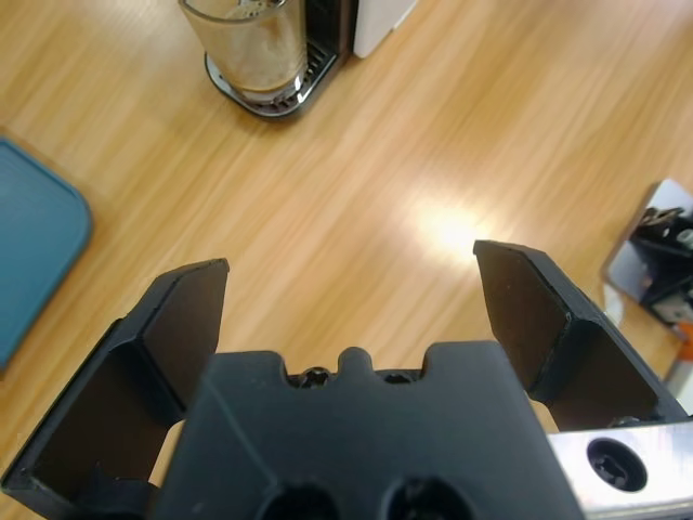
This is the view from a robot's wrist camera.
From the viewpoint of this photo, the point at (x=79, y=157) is 9.9in away.
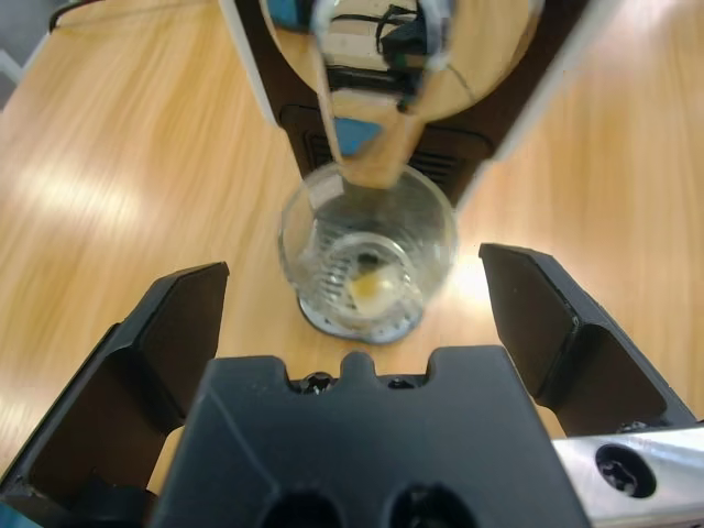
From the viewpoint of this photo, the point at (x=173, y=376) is 3.3in away.
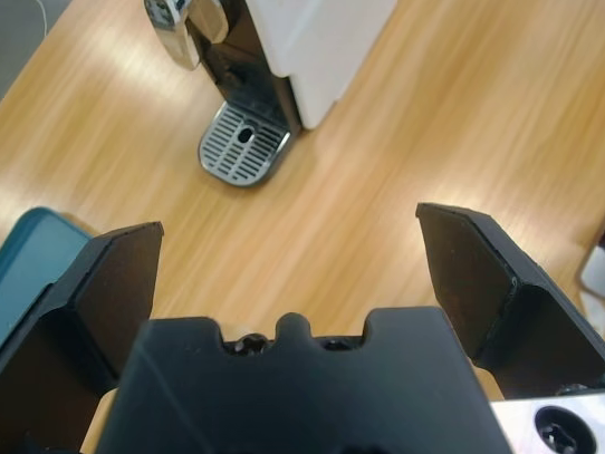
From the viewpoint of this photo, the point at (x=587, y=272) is 11.0in away.
